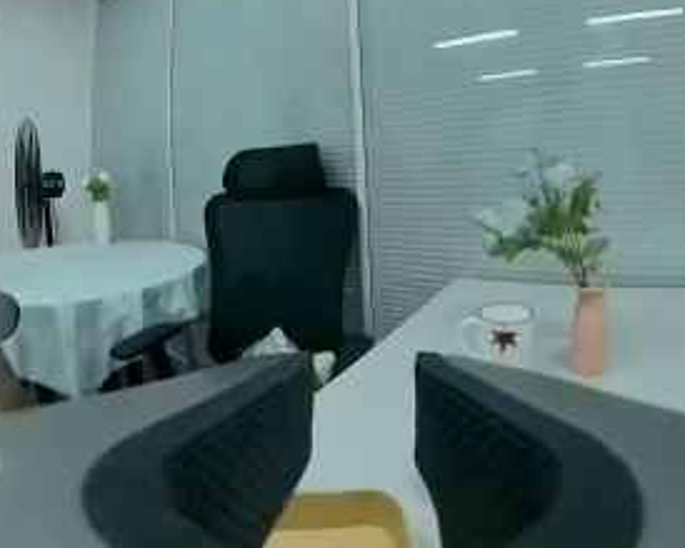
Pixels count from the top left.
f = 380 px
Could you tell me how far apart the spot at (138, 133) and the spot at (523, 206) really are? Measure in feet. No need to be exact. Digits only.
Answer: 7
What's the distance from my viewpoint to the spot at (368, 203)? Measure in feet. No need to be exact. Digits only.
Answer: 4
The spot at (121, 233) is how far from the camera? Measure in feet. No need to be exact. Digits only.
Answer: 7
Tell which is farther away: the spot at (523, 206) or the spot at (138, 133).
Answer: spot at (138, 133)
